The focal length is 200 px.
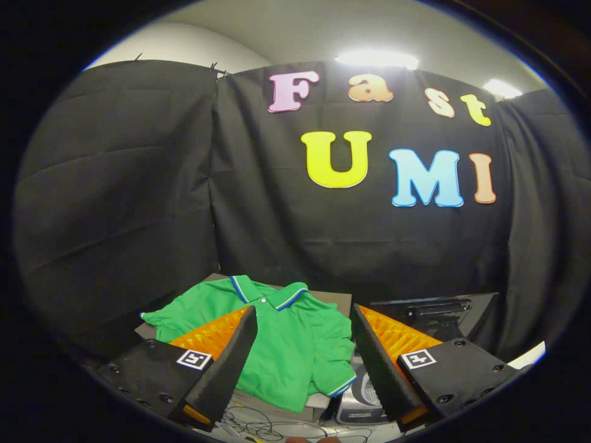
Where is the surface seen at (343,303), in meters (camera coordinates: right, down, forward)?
(0.098, 0.195, 0.381)

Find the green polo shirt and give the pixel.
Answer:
[285, 344]

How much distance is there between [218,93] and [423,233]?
1398 millimetres

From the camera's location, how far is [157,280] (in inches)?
28.32

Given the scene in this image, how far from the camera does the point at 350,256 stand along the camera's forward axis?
3.033 feet

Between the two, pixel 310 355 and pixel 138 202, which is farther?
pixel 138 202

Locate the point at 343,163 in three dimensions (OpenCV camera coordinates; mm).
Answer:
(220, -316, 896)

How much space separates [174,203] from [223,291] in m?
0.630

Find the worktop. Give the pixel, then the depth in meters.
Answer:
(340, 299), 0.394 meters

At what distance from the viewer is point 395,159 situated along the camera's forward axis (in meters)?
0.816

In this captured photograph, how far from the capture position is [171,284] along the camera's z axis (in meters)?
0.771

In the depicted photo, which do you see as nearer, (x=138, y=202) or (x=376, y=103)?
(x=138, y=202)

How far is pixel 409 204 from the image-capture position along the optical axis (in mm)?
819

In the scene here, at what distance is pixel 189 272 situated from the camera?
0.857m

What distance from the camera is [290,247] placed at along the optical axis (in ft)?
3.309

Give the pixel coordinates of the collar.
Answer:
(269, 294)

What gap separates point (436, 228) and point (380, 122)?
0.649 m

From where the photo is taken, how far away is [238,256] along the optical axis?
3.315 feet

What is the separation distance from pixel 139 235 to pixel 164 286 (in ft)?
0.954

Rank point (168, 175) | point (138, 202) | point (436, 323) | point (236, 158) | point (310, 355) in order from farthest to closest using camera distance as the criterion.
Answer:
point (236, 158), point (168, 175), point (138, 202), point (436, 323), point (310, 355)
